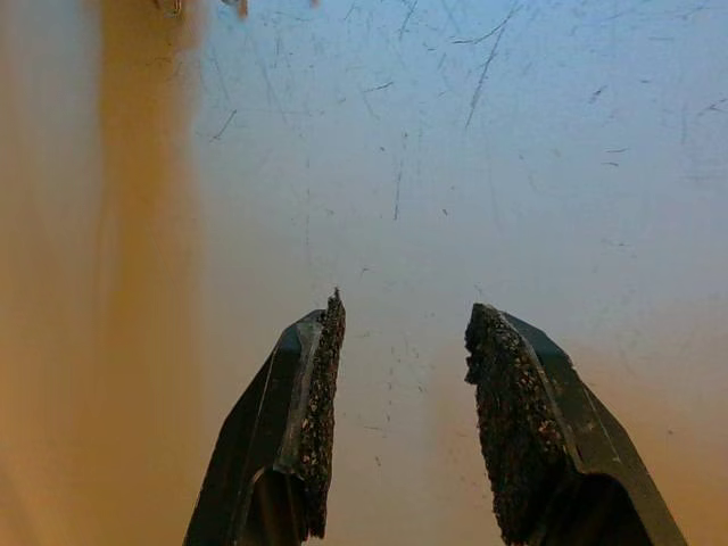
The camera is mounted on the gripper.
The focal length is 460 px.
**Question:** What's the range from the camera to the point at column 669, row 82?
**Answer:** The depth is 5.2 inches.

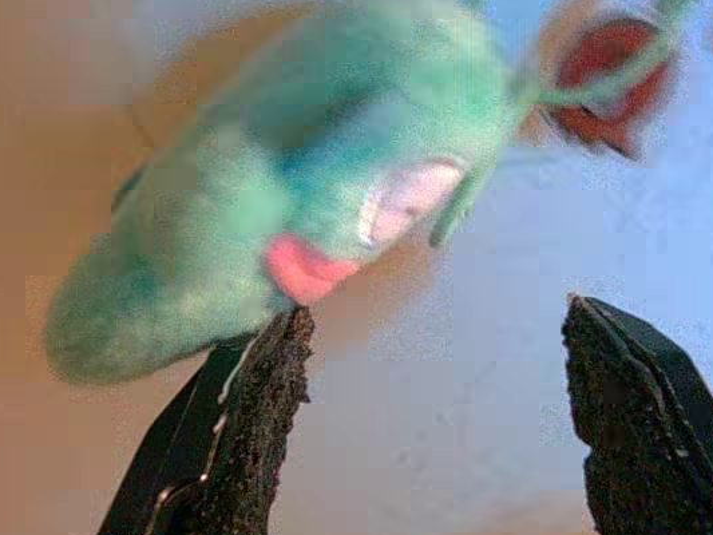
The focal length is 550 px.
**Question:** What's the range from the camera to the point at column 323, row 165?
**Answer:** The depth is 3.4 inches.

